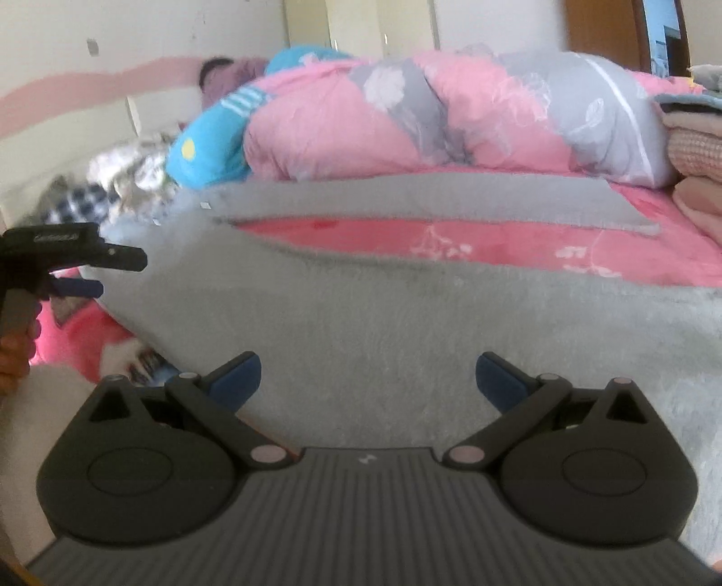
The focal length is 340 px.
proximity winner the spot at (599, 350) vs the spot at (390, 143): spot at (599, 350)
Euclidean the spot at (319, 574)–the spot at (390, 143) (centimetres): 65.4
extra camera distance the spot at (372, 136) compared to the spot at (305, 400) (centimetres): 41.1
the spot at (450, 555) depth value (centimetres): 3.4
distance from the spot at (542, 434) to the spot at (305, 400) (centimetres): 15.4
